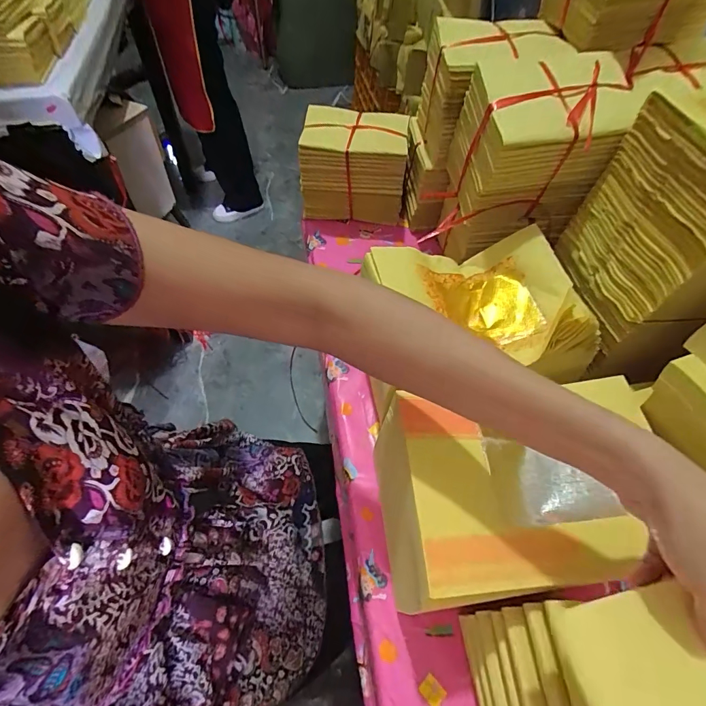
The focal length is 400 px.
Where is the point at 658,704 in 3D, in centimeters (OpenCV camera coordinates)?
(17.2, 19.8, 22.5)

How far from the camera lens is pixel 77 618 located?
224 mm

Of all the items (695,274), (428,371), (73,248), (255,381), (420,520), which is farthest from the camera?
(255,381)

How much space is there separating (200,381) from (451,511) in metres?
1.21

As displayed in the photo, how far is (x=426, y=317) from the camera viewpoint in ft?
0.89

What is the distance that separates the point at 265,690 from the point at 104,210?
53.5cm

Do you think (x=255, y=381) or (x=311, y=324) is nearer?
(x=311, y=324)

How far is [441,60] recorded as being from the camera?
1.571 ft

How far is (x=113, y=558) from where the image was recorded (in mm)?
256

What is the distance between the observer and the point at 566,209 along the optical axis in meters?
0.49

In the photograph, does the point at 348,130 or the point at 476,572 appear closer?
the point at 476,572

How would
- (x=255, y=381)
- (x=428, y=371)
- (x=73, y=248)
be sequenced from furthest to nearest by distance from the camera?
1. (x=255, y=381)
2. (x=428, y=371)
3. (x=73, y=248)

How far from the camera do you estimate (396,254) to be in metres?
0.45

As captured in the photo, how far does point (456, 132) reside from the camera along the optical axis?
1.651 feet

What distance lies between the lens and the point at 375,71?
1.90 meters

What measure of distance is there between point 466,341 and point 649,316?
24.3 centimetres

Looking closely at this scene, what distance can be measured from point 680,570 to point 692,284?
246 mm

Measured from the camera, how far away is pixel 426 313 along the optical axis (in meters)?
0.27

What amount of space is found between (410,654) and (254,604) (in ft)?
0.65

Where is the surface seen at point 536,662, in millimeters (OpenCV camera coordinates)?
(138, 234, 302)

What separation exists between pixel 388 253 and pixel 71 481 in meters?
0.35

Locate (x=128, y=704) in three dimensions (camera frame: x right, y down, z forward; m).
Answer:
(-0.177, 0.277, 0.314)

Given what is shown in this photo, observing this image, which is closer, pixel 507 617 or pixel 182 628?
pixel 507 617
